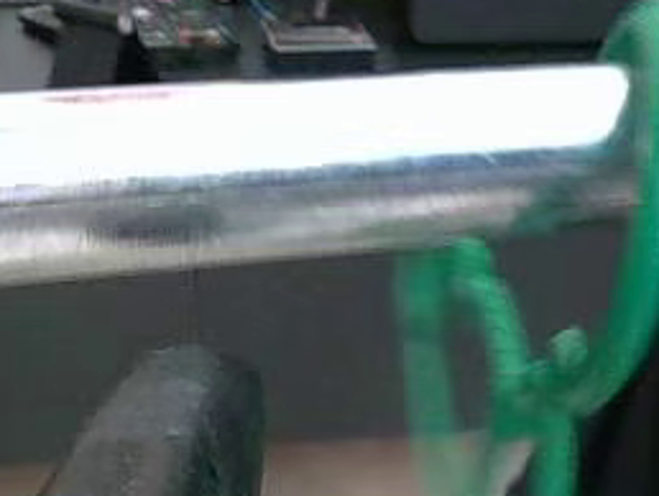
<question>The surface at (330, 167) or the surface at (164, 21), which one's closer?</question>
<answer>Weighing the surface at (164, 21) against the surface at (330, 167) for camera distance, the nearer is the surface at (330, 167).</answer>
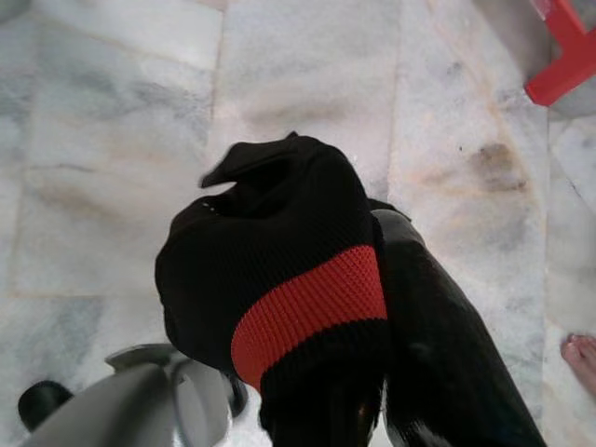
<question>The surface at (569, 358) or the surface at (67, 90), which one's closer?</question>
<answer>Weighing the surface at (67, 90) against the surface at (569, 358) for camera distance, the nearer is the surface at (67, 90).</answer>
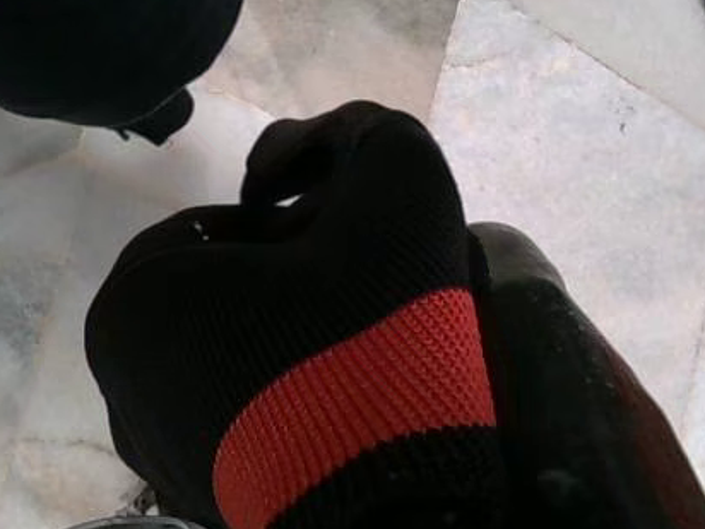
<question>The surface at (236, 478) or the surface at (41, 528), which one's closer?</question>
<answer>Weighing the surface at (41, 528) against the surface at (236, 478) for camera distance, the nearer is the surface at (236, 478).</answer>
